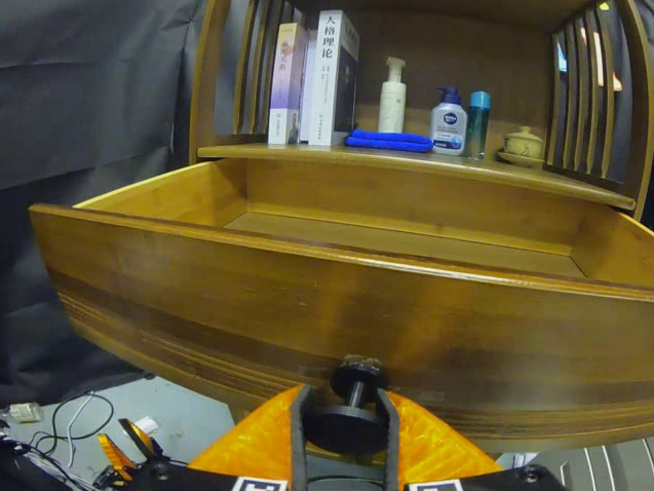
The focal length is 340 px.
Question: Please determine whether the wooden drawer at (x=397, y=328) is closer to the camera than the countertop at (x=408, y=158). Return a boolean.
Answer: True

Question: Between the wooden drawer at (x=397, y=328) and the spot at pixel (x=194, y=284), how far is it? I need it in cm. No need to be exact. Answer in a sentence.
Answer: Going straight from the spot at pixel (x=194, y=284) to the wooden drawer at (x=397, y=328) covers 10 cm.

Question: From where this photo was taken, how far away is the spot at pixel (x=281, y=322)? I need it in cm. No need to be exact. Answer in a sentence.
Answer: Along the camera's viewing axis, the spot at pixel (x=281, y=322) is 15 cm out.

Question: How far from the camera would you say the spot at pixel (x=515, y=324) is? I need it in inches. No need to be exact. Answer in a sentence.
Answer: The spot at pixel (x=515, y=324) has a depth from the camera of 5 in.

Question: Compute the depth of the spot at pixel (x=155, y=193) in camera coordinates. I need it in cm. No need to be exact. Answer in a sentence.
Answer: The estimated depth of the spot at pixel (x=155, y=193) from the camera is 32 cm.

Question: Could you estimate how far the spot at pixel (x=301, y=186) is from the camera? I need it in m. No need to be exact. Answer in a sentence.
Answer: From the lens, the spot at pixel (x=301, y=186) is about 0.47 m away.

